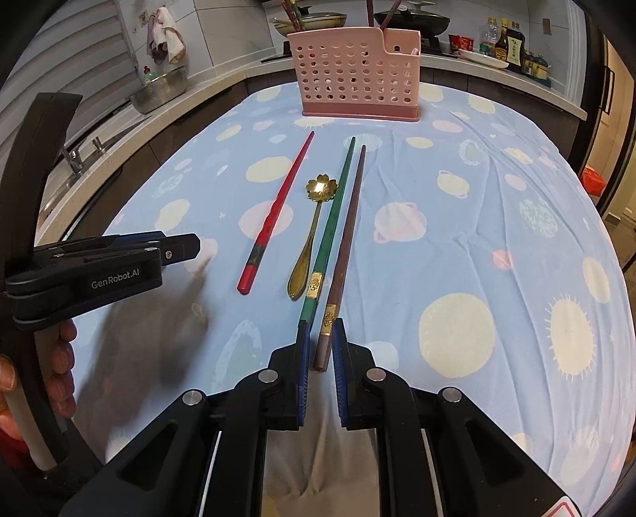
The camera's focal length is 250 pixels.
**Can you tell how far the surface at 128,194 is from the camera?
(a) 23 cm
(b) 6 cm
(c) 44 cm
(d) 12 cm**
(c) 44 cm

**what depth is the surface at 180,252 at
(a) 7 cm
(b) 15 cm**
(b) 15 cm

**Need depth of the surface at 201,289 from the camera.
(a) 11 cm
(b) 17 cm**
(b) 17 cm

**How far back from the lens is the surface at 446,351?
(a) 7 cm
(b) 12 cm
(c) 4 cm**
(b) 12 cm

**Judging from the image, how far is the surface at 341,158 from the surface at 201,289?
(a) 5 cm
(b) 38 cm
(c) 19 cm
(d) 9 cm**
(c) 19 cm

